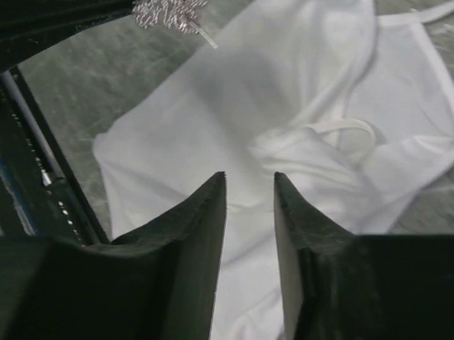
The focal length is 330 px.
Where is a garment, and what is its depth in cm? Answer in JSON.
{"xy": [329, 93], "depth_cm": 23.9}
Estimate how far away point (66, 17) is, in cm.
15.4
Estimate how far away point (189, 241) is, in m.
0.079
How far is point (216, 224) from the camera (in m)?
0.120
